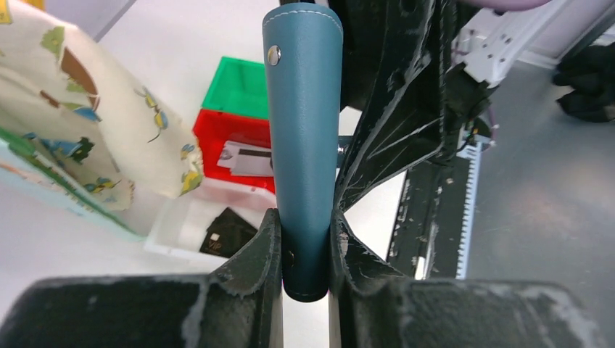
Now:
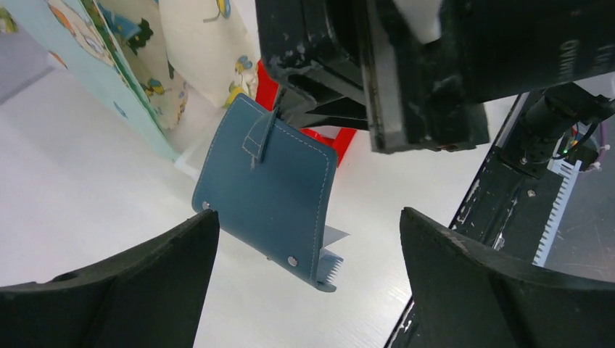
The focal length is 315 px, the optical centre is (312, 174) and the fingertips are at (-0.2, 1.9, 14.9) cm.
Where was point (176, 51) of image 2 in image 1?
[125, 166]
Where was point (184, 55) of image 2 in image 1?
[134, 169]
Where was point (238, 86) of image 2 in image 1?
[188, 172]
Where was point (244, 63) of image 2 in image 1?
[187, 148]
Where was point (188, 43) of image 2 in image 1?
[137, 161]
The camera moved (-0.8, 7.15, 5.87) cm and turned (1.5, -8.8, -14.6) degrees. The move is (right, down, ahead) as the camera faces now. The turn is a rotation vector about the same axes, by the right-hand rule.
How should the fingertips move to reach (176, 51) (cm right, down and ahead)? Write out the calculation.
In image 1: (125, 166)
Lens distortion: small
Without the rotation = (125, 166) rotated by (-1.5, 8.8, 14.6) degrees = (191, 137)
Shift in y = 137 - 51 = 86 px
Pixels from centre = 137 - 174 = -37 px
Depth = (focal length * move down - pixels from centre * move ahead) / shift = (315 * 7.15 - (-37) * 5.87) / 86 = (2252.25 - (-217.19)) / 86 = 2469.44 / 86 = 28.7 cm
Right of the camera ~ -12.5 cm
Down from the camera ~ -11.4 cm
Offset = (right, down, depth) - fingertips = (-12.5, -11.4, 28.7) - (-0.2, 1.9, 14.9) = (-12.3, -13.3, 13.8) cm
Between the fingers? no
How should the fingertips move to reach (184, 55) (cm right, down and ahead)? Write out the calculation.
In image 1: (134, 169)
Lens distortion: small
Without the rotation = (134, 169) rotated by (-1.5, 8.8, 14.6) degrees = (198, 142)
Shift in y = 142 - 55 = 87 px
Pixels from centre = 142 - 174 = -32 px
Depth = (focal length * move down - pixels from centre * move ahead) / shift = (315 * 7.15 - (-32) * 5.87) / 87 = (2252.25 - (-187.84)) / 87 = 2440.09 / 87 = 28.0 cm
Right of the camera ~ -11.5 cm
Down from the camera ~ -10.7 cm
Offset = (right, down, depth) - fingertips = (-11.5, -10.7, 28.0) - (-0.2, 1.9, 14.9) = (-11.3, -12.6, 13.1) cm
Between the fingers? no
